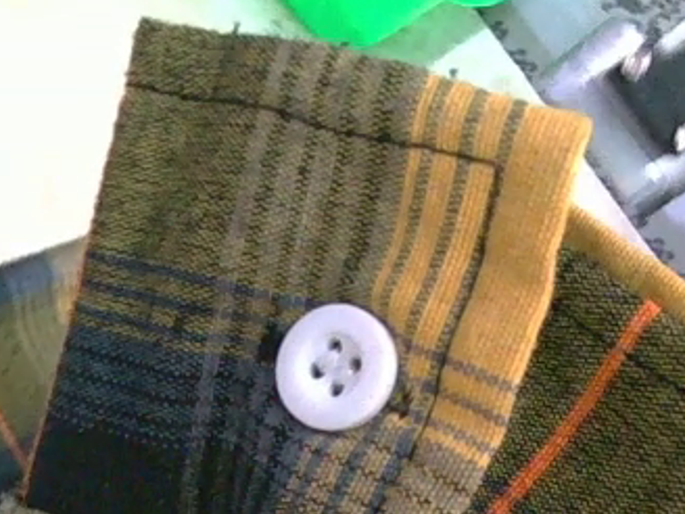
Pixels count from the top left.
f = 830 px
Determine the physical width of the white button at (337, 354). Approximately 0.012 m
What is the depth value of the white button at (337, 354)? Approximately 0.075 m
the depth at the plaid shirt at (602, 479)? Approximately 0.081 m
